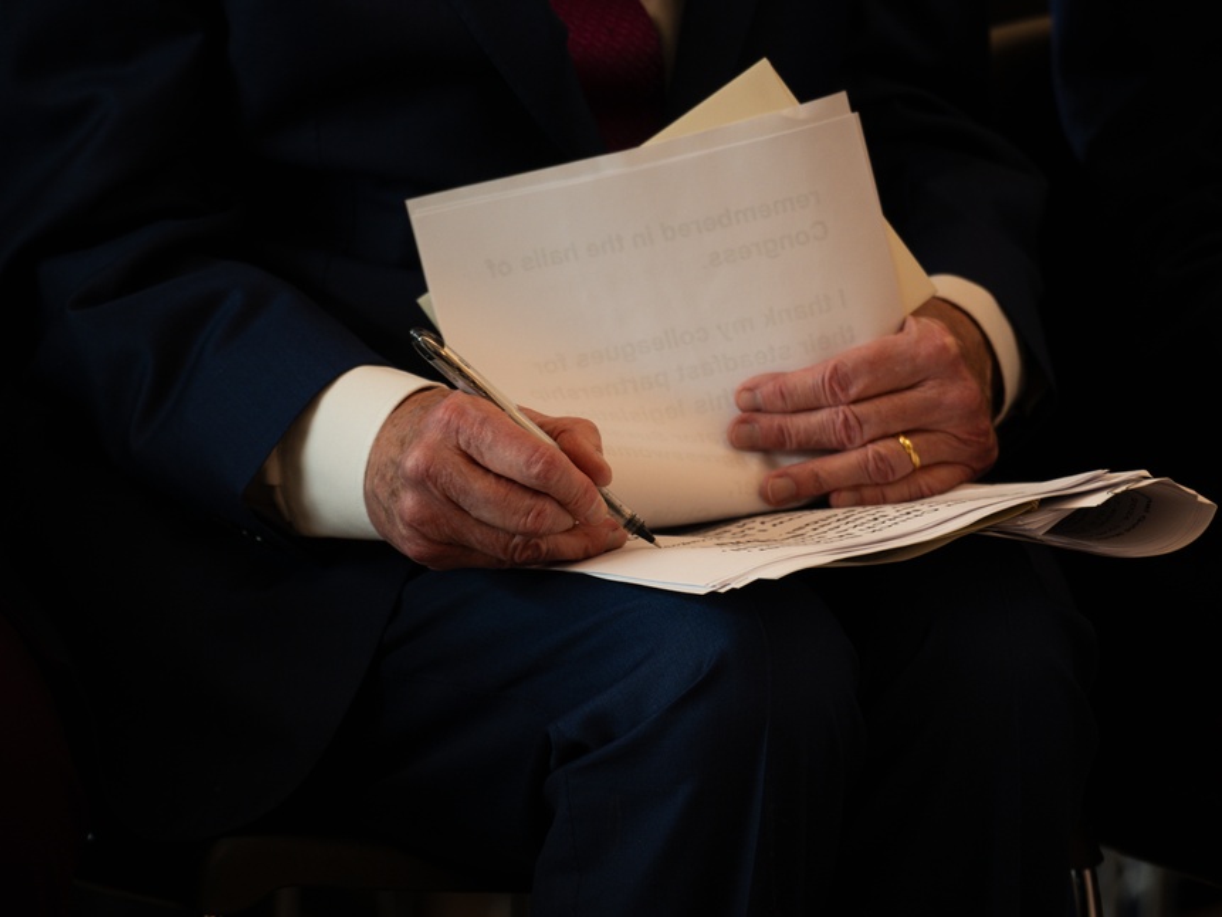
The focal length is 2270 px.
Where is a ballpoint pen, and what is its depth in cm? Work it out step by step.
Pixel: (511, 410)
Edge pixels: (409, 331), (659, 544)
Size in the image = sqrt((659 - 409)^2 + (544 - 331)^2) = 328 px
Actual size ≈ 13.9 cm
Distance = focal length * actual size / size in the image = 2270 * 13.9 / 328 = 96.2 cm
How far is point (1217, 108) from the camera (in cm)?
139.6
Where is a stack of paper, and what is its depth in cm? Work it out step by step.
Pixel: (920, 533)
Edge pixels: (557, 567), (1209, 504)
Size in the image = sqrt((1209 - 557)^2 + (567 - 504)^2) = 655 px
Actual size ≈ 27.7 cm
Distance = focal length * actual size / size in the image = 2270 * 27.7 / 655 = 96.0 cm
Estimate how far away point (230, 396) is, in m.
1.05
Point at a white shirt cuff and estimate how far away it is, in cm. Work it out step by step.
Pixel: (337, 452)
Edge pixels: (298, 533), (379, 365)
Size in the image = sqrt((379 - 298)^2 + (533 - 365)^2) = 187 px
Actual size ≈ 8.5 cm
Distance = focal length * actual size / size in the image = 2270 * 8.5 / 187 = 103.2 cm
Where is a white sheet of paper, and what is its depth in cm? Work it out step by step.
Pixel: (666, 288)
Edge pixels: (449, 339), (883, 237)
Size in the image = sqrt((883 - 449)^2 + (339 - 237)^2) = 446 px
Actual size ≈ 20.6 cm
Distance = focal length * actual size / size in the image = 2270 * 20.6 / 446 = 104.8 cm
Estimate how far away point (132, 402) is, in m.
1.07
